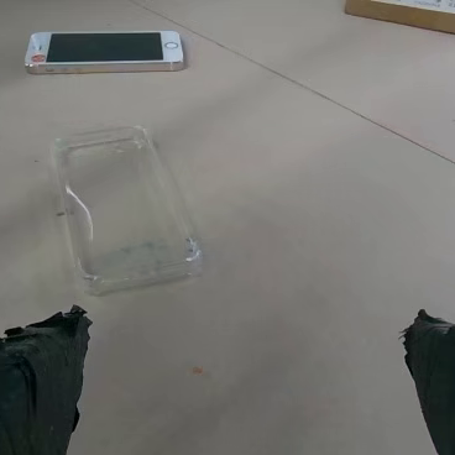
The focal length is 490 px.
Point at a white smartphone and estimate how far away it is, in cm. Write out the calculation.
Position in the image: (80, 52)
Edges: (26, 53), (182, 51)
Apparent size = sqrt((182 - 26)^2 + (53 - 51)^2) = 156 px
Real size: about 11.7 cm
Distance from the camera = focal length * real size / apparent size = 490 * 11.7 / 156 = 36.8 cm
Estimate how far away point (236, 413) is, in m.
0.18
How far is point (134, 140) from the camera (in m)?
0.30
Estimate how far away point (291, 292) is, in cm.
22.1
